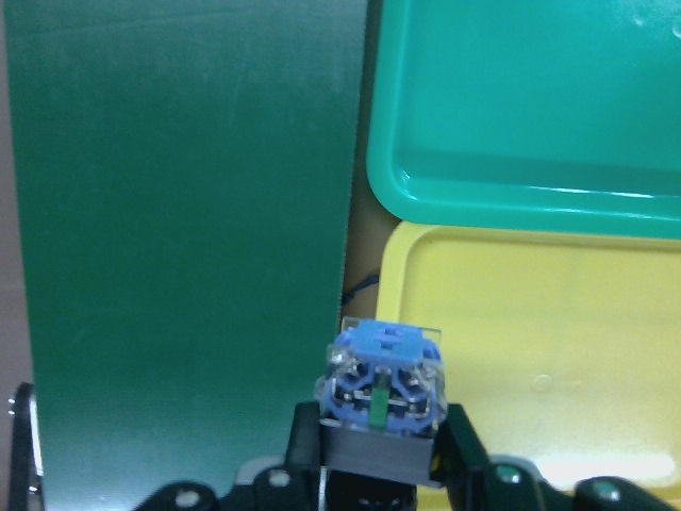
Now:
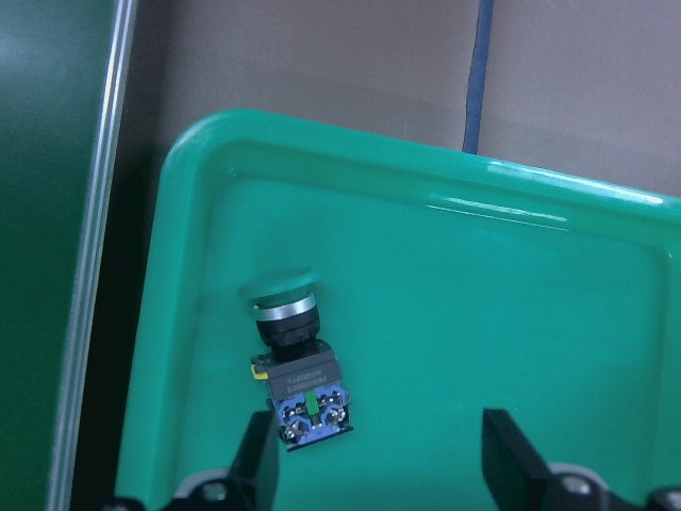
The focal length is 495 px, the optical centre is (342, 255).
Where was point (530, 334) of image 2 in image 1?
out of view
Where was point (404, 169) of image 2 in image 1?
out of view
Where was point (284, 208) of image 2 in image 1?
out of view
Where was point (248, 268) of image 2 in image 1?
out of view
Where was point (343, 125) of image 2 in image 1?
out of view
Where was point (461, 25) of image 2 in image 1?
out of view
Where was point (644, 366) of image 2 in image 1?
out of view
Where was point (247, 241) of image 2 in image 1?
out of view
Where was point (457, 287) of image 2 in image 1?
out of view
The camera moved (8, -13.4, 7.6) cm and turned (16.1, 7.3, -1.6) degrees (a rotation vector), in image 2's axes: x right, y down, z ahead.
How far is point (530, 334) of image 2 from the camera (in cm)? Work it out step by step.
In image 1: out of view, so can't triangulate
Estimated depth ≈ 28.6 cm
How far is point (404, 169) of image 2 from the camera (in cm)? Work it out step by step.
In image 1: out of view, so can't triangulate
Estimated depth ≈ 23.7 cm
